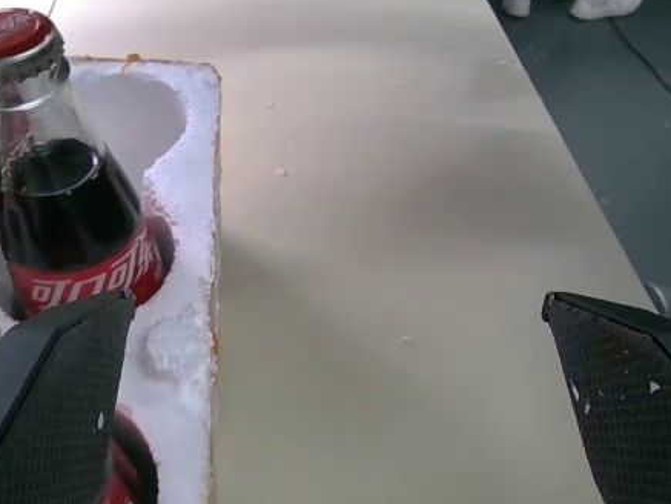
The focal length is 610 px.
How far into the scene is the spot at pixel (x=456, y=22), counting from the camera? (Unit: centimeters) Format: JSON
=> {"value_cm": 53.1}
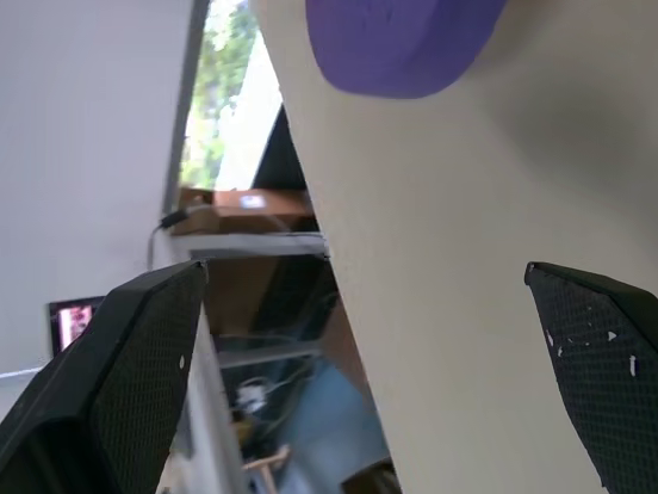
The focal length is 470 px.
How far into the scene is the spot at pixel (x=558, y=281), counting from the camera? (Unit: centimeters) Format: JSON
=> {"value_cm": 9.2}
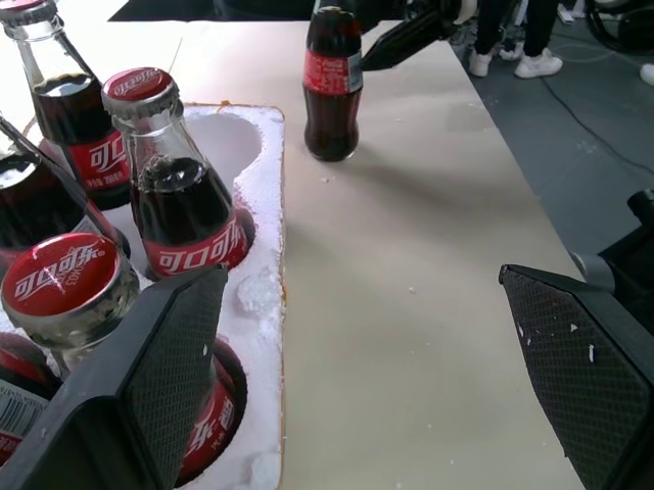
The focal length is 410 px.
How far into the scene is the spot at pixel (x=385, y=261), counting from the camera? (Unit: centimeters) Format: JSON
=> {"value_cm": 31.8}
